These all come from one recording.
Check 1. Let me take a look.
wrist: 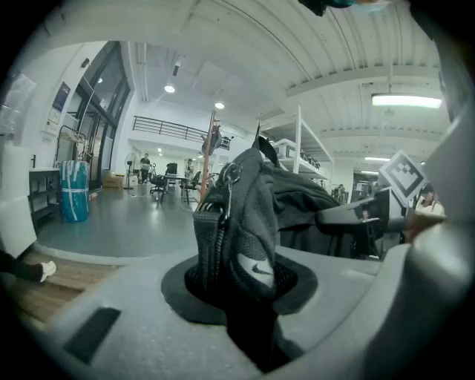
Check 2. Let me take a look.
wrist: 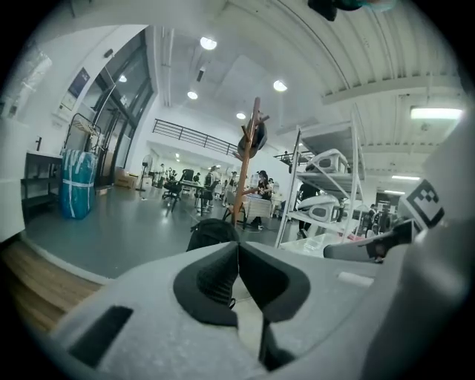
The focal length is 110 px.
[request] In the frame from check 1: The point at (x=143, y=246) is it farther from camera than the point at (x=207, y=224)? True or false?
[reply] true
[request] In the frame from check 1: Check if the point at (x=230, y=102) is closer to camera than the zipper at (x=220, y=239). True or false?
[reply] false
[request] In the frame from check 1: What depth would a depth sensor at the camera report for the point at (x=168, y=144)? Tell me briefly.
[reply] Roughly 5.17m from the viewpoint.
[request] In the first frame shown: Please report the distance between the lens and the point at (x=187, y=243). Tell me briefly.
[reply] That's 1.37m.
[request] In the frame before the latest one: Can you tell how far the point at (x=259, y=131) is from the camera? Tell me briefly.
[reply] That's 1.43m.
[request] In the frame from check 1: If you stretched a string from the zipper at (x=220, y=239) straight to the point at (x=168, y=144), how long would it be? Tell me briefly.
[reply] About 6.71m apart.
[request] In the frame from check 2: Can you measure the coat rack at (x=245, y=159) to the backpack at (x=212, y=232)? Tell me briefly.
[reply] Roughly 0.40m in a straight line.
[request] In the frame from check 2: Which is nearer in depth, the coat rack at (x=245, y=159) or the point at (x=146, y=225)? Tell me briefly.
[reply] The coat rack at (x=245, y=159) sits closer.
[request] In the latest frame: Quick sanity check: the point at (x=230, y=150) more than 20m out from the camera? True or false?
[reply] false
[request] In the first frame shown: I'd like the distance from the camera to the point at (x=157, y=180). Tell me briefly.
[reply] It's about 3.40m away.
